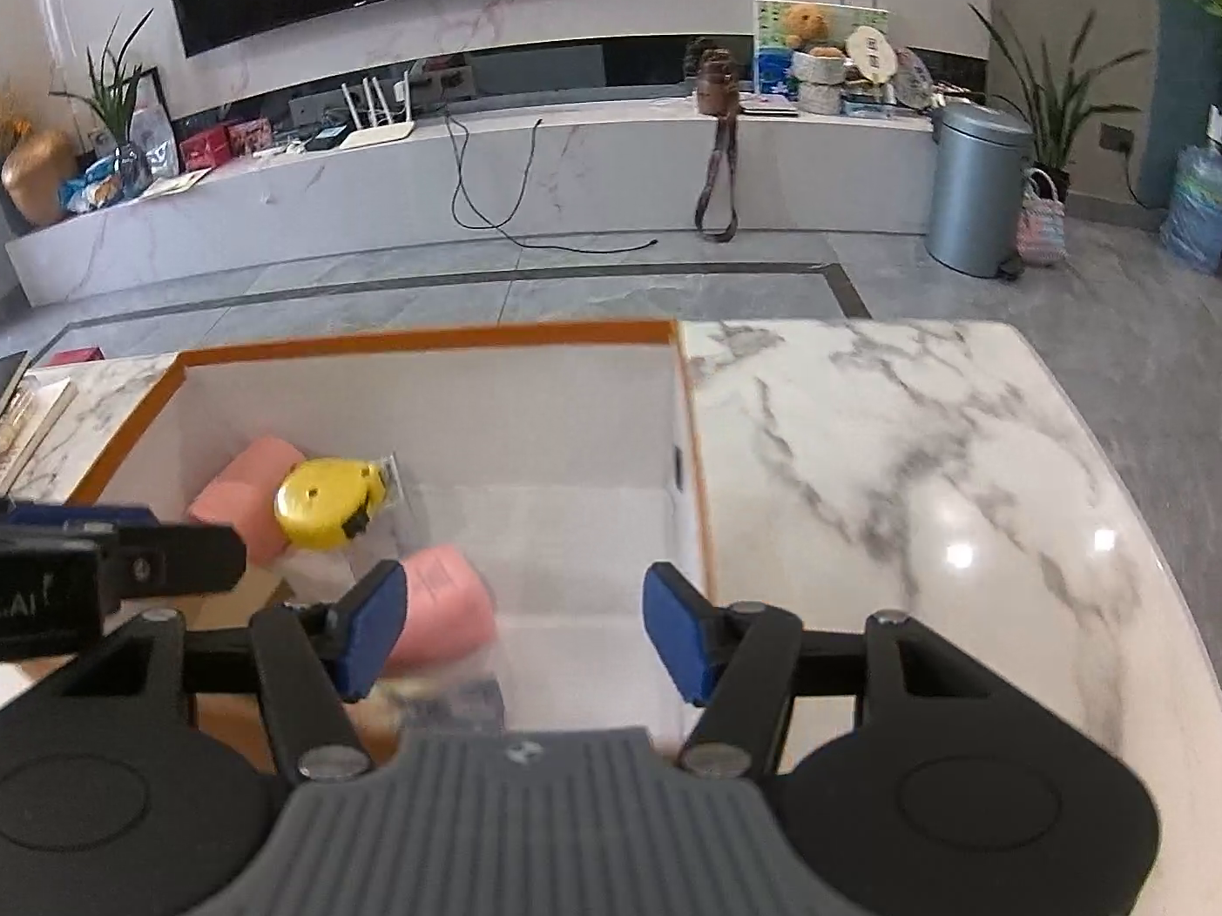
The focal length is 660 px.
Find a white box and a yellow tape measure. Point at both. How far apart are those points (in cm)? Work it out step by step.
White box: pixel (451, 405), depth ≈ 35.7 cm
Yellow tape measure: pixel (325, 502), depth ≈ 31.1 cm
Gap across the image ≈ 7.6 cm
Depth gap = 35.7 - 31.1 = 4.6 cm
Distance = √(gap across the image² + depth gap²) = √(7.6² + 4.6²) = 8.9 cm
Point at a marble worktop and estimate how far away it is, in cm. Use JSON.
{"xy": [904, 461], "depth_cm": 36.9}
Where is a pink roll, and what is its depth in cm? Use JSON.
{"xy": [246, 498], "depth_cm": 34.3}
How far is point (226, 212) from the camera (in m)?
1.70
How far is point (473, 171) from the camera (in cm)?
156.6
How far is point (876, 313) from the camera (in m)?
1.23
